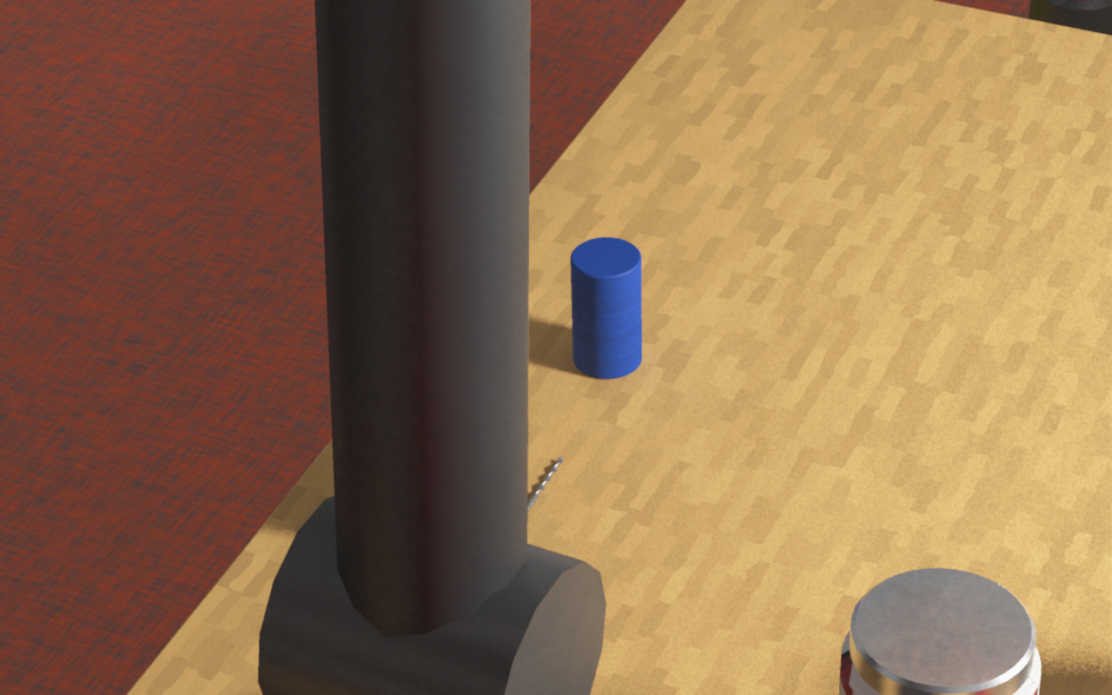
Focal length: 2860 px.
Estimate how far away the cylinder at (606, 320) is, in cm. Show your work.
True span ≈ 7.5 cm
Edge pixels: (606, 237), (606, 379)
Span in the image = 379 - 237 = 142 px
Depth = focal length * true span / span in the image = 2860 * 7.5 / 142 = 151.1 cm
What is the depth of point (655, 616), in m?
1.353
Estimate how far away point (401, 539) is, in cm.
112.5
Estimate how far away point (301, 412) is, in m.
2.982
